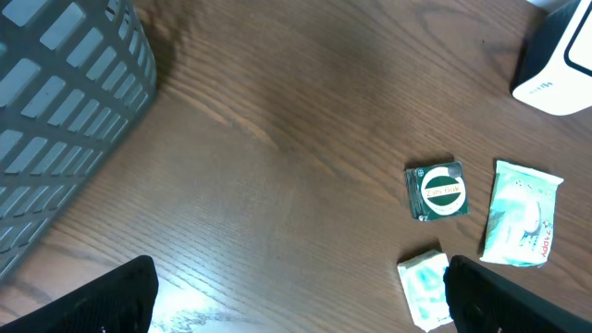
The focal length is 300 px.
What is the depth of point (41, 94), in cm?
16.0
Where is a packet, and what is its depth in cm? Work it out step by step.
Location: (519, 237)
Edge pixels: (514, 264), (530, 168)
Size in pixels = sqrt((530 - 514)^2 + (264 - 168)^2) = 97 px
True size ≈ 12.5 cm
Depth = focal length * true size / size in pixels = 300 * 12.5 / 97 = 38.7 cm
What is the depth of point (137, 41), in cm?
22.5
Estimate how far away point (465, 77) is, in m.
0.40
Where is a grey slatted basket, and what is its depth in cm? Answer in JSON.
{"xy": [79, 65], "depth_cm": 17.4}
